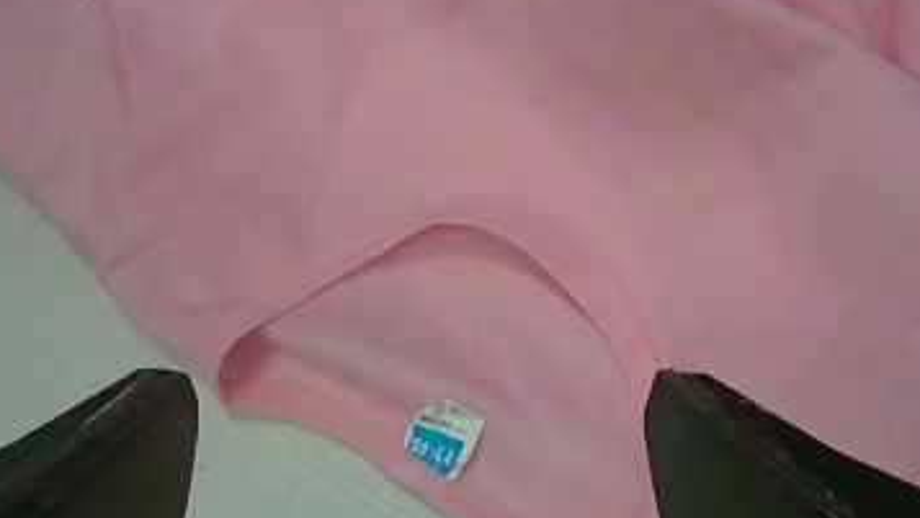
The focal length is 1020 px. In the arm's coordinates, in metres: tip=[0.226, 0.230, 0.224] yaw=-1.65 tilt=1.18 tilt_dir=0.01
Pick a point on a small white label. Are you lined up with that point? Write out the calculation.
Small white label: pixel (444, 434)
Going straight down, the gripper lands at: (566, 503)
Error right in the image ≈ -0.042 m
Error up in the image ≈ 0.026 m
Image right, in the arm's axes = (cos(yaw), sin(yaw)) = (cos(-1.65), sin(-1.65)) = (-0.079, -0.997)
Image up, in the arm's axes = (-sin(yaw), cos(yaw)) = (0.997, -0.079)
Move = error right · image right + error up · image up = -0.042 · (-0.079, -0.997) + 0.026 · (0.997, -0.079) = (0.029, 0.040) m
Goal = tip + move = (0.226, 0.230) + (0.029, 0.040) = (0.255, 0.270) m
Length of the move = √(0.029² + 0.040²) = 0.049 m
Lined up (within 0.02 m)? 0.049 ≥ 0.02, so no
